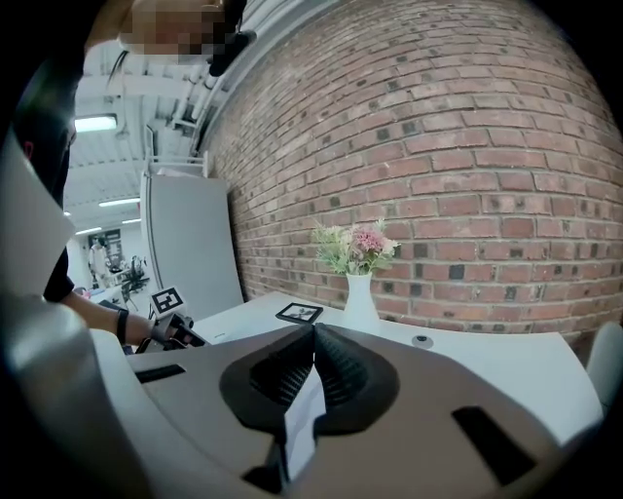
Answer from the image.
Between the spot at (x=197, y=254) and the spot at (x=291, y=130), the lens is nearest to the spot at (x=291, y=130).
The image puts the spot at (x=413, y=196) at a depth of 0.358 m.
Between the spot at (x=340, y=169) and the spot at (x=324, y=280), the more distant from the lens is the spot at (x=324, y=280).
